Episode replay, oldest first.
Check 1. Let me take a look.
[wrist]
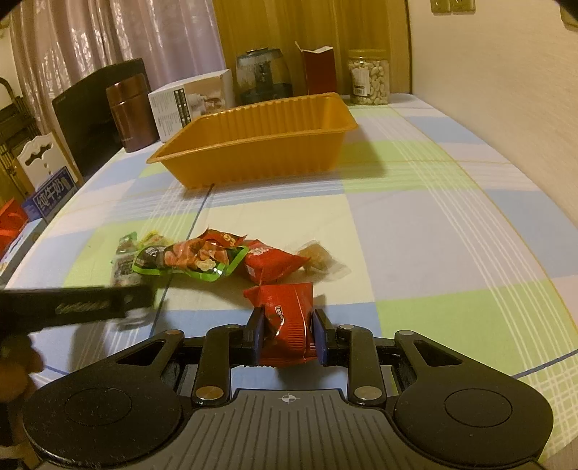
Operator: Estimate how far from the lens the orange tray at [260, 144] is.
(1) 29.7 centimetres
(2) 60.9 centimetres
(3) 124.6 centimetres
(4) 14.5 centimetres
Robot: 1
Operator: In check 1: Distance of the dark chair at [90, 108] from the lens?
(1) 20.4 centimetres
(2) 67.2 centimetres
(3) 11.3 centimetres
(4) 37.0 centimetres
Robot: 2
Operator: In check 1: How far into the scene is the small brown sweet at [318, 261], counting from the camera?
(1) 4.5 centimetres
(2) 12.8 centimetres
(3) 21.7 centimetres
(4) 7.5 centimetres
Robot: 3
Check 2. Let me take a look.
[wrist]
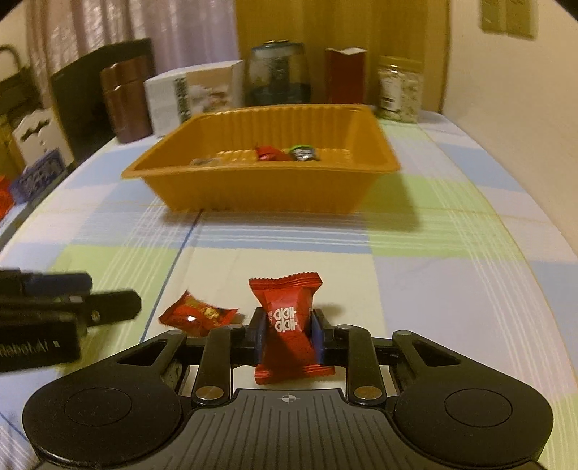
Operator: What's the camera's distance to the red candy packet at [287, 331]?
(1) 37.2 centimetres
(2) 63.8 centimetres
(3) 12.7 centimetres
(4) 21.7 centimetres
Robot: 3
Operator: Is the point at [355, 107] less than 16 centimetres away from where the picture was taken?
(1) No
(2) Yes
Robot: 1
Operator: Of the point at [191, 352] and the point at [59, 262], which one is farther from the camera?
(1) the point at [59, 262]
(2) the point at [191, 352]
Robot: 1
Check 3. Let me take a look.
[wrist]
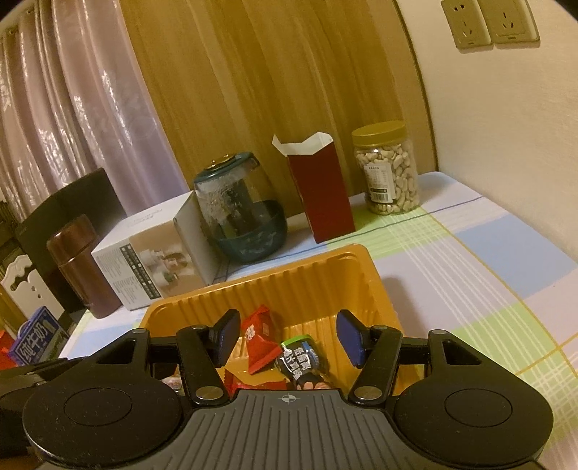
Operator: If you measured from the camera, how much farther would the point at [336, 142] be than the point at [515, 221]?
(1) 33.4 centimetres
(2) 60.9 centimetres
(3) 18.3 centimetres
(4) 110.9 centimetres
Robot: 3
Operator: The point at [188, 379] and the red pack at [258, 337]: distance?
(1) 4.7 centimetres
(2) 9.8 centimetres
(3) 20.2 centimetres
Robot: 3
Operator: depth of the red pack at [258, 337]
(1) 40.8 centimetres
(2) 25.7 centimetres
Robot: 2
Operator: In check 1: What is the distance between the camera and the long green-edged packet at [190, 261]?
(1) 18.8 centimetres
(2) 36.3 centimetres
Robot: 1
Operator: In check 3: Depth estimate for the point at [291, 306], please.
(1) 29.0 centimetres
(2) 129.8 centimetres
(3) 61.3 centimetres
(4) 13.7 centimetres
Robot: 1
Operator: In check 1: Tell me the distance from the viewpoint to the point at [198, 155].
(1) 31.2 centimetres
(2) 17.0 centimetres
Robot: 1
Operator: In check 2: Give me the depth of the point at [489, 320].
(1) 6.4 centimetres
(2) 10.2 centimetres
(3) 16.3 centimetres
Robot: 3
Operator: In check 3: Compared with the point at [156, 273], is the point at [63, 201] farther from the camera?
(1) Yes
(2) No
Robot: 1
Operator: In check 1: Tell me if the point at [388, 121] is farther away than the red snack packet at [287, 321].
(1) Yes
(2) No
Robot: 1
